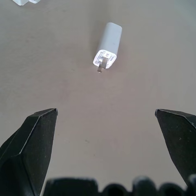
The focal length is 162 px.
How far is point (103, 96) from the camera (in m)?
0.218
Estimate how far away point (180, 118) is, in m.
0.078
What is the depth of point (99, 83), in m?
0.223
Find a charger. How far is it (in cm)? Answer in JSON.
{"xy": [108, 44], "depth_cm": 19.9}
